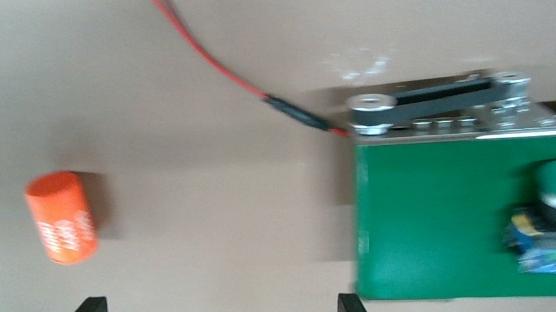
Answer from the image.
Q1. How far does the orange cylinder seen at (62, 216) extend at its longest? No need to be exact.
A1. 92 mm

Q2. Let me know the depth of the orange cylinder seen at (62, 216). No need to be exact.
A2. 357 mm

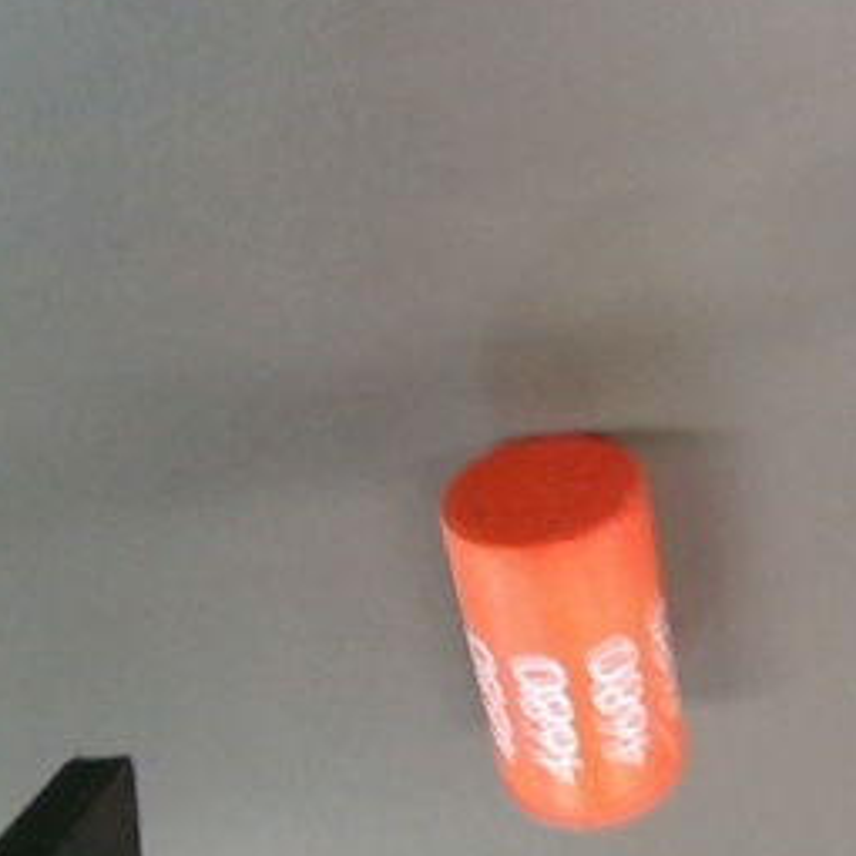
Q3. Let me know the depth of the orange cylinder seen at (558, 629). No need to be exact.
A3. 280 mm

